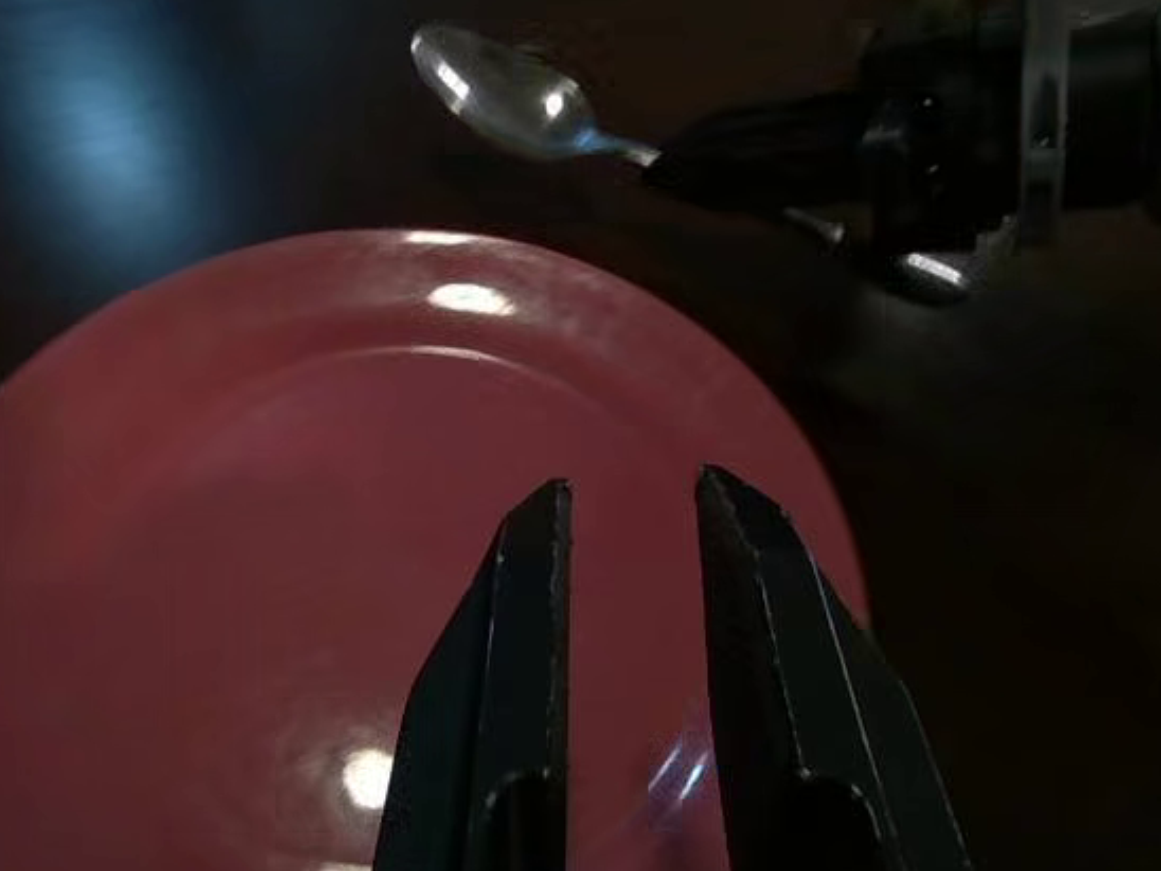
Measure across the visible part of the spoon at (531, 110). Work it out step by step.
True size ≈ 7.8 cm
Edges: (413, 39), (604, 154)
Size in the image = √((604 − 413)² + (154 − 39)²) = 223 px
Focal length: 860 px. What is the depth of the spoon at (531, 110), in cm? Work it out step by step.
Distance from the camera = focal length × true size / size in the image = 860 × 7.8 / 223 = 30.1 cm
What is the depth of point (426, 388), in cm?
24.5
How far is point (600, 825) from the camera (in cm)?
17.5
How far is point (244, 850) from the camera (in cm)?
16.8
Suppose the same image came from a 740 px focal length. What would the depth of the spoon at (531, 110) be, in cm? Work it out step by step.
Distance from the camera = focal length × true size / size in the image = 740 × 7.8 / 223 = 25.9 cm
